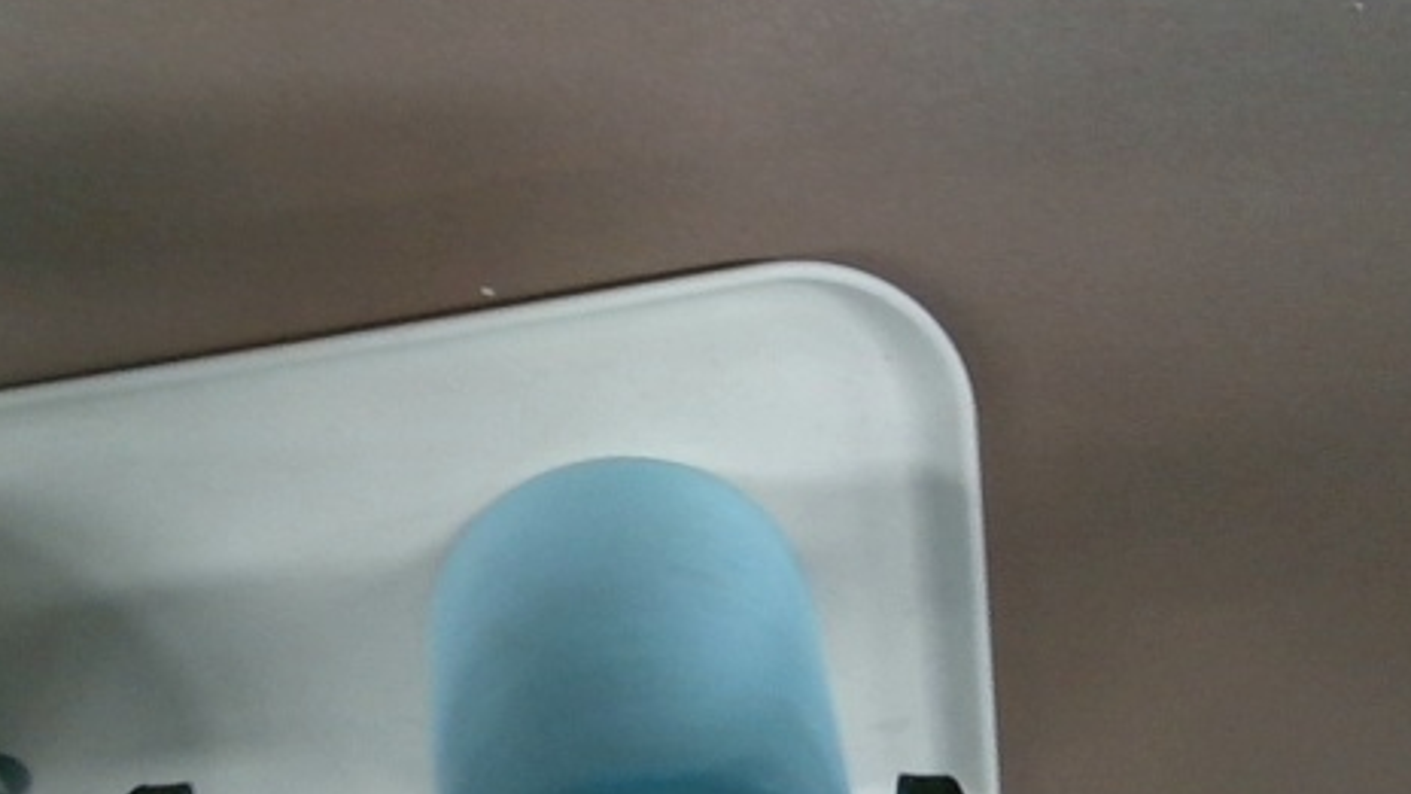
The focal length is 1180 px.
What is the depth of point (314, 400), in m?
0.214
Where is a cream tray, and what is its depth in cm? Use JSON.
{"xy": [250, 497], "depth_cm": 21.8}
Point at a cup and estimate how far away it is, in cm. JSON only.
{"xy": [643, 783], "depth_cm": 14.5}
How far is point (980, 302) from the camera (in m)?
0.223
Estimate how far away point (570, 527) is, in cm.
20.5
